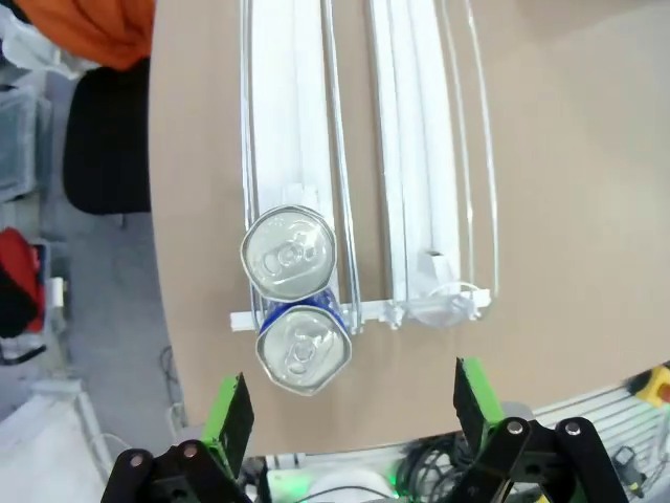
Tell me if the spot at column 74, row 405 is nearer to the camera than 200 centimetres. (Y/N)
Y
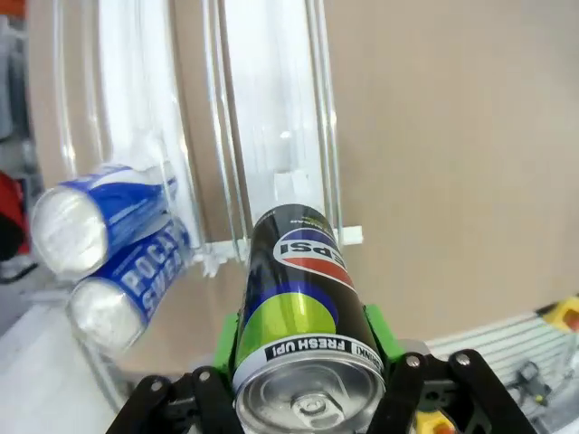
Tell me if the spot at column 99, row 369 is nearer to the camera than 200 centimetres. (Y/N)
Y
